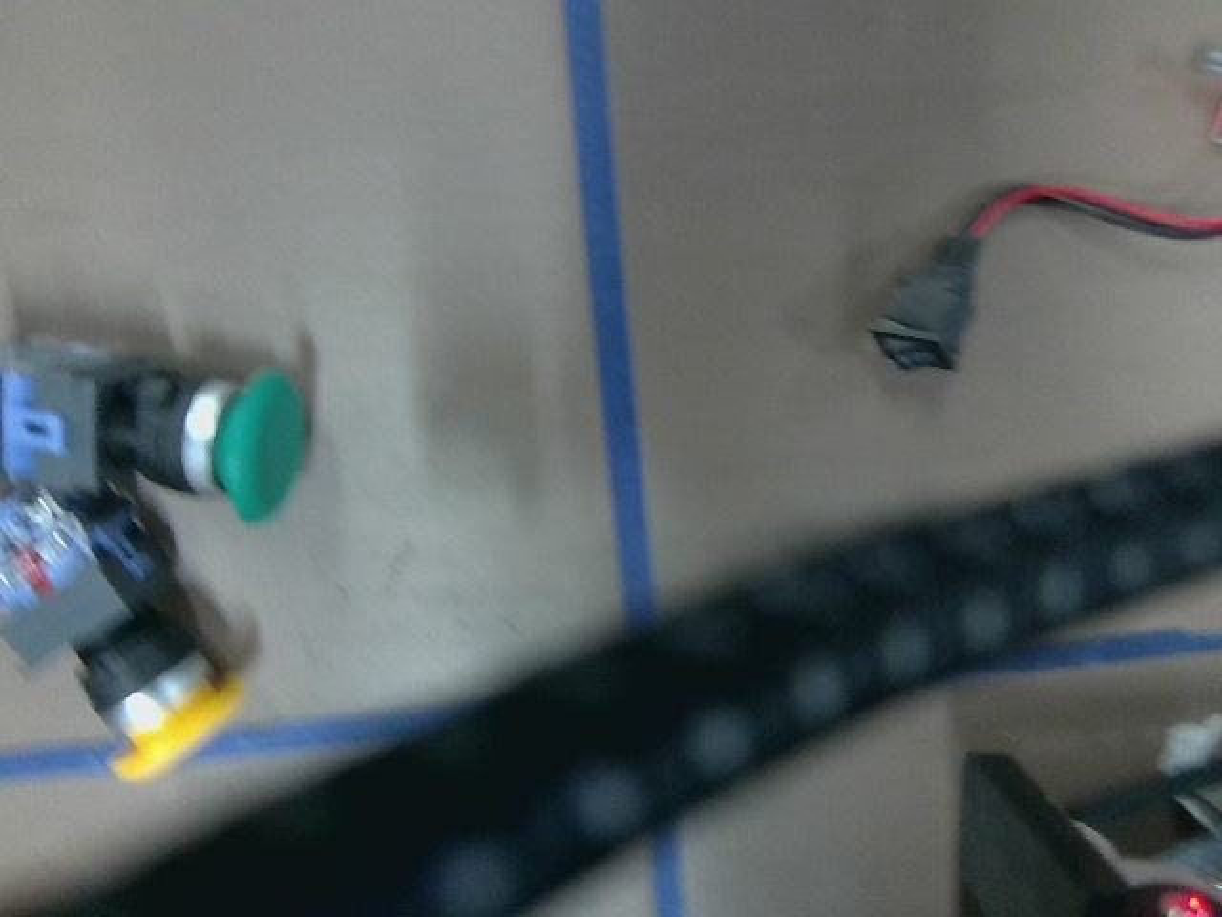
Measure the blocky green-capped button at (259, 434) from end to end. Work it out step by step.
Actual size ≈ 3.7 cm
Edges: (259, 371), (259, 520)
Apparent size = 520 - 371 = 149 px
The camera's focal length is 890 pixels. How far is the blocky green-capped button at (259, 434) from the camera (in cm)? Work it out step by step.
Depth = focal length × actual size / apparent size = 890 × 3.7 / 149 = 22.1 cm
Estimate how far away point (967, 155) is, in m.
0.248
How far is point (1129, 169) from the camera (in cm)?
25.2
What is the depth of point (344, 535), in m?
0.261
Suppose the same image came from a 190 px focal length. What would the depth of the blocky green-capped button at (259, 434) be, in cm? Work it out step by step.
Depth = focal length × actual size / apparent size = 190 × 3.7 / 149 = 4.7 cm
